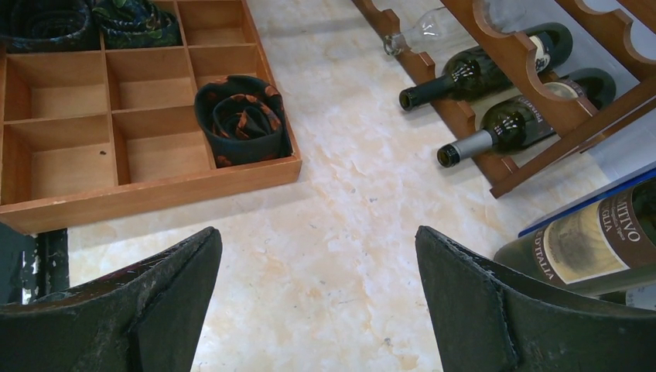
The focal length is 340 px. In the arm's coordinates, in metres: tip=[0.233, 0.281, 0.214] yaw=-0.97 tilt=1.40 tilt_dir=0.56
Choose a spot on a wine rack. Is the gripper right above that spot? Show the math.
Wine rack: at (584, 127)
Spot straight below the gripper: (272, 312)
Offset right in the picture ≈ 0.274 m
Offset up in the picture ≈ 0.157 m
Picture right, in the arm's axes = (cos(yaw), sin(yaw)) = (cos(-0.97), sin(-0.97)) = (0.565, -0.825)
Picture up, in the arm's axes = (-sin(yaw), cos(yaw)) = (0.825, 0.565)
Move = offset right × picture right + offset up × picture up = 0.274 × (0.565, -0.825) + 0.157 × (0.825, 0.565) = (0.284, -0.137) m
Goal = tip + move = (0.233, 0.281) + (0.284, -0.137) = (0.517, 0.144) m
Distance to move = √(0.284² + (-0.137)²) = 0.315 m
Lined up (within 0.02 m)? 0.315 ≥ 0.02, so no
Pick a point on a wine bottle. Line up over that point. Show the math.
Wine bottle: at (515, 128)
Spot straight below the gripper: (272, 312)
Offset right in the picture ≈ 0.283 m
Offset up in the picture ≈ 0.224 m
Picture right, in the arm's axes = (cos(yaw), sin(yaw)) = (cos(-0.97), sin(-0.97)) = (0.565, -0.825)
Picture up, in the arm's axes = (-sin(yaw), cos(yaw)) = (0.825, 0.565)
Move = offset right × picture right + offset up × picture up = 0.283 × (0.565, -0.825) + 0.224 × (0.825, 0.565) = (0.345, -0.107) m
Goal = tip + move = (0.233, 0.281) + (0.345, -0.107) = (0.578, 0.174) m
Distance to move = √(0.345² + (-0.107)²) = 0.361 m
Lined up to begin with (within 0.02 m)? 0.361 ≥ 0.02, so no
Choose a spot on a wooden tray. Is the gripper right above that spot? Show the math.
Wooden tray: at (80, 120)
Spot straight below the gripper: (272, 312)
Offset right in the picture ≈ -0.208 m
Offset up in the picture ≈ 0.164 m
Picture right, in the arm's axes = (cos(yaw), sin(yaw)) = (cos(-0.97), sin(-0.97)) = (0.565, -0.825)
Picture up, in the arm's axes = (-sin(yaw), cos(yaw)) = (0.825, 0.565)
Move = offset right × picture right + offset up × picture up = -0.208 × (0.565, -0.825) + 0.164 × (0.825, 0.565) = (0.018, 0.264) m
Goal = tip + move = (0.233, 0.281) + (0.018, 0.264) = (0.251, 0.545) m
Distance to move = √(0.018² + 0.264²) = 0.265 m
Lined up (within 0.02 m)? 0.265 ≥ 0.02, so no
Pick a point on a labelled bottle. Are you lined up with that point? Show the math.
Labelled bottle: at (589, 253)
Spot straight below the gripper: (272, 312)
Offset right in the picture ≈ 0.243 m
Offset up in the picture ≈ 0.033 m
Picture right, in the arm's axes = (cos(yaw), sin(yaw)) = (cos(-0.97), sin(-0.97)) = (0.565, -0.825)
Picture up, in the arm's axes = (-sin(yaw), cos(yaw)) = (0.825, 0.565)
Move = offset right × picture right + offset up × picture up = 0.243 × (0.565, -0.825) + 0.033 × (0.825, 0.565) = (0.165, -0.182) m
Goal = tip + move = (0.233, 0.281) + (0.165, -0.182) = (0.398, 0.099) m
Distance to move = √(0.165² + (-0.182)²) = 0.246 m
Lined up (within 0.02 m)? 0.246 ≥ 0.02, so no
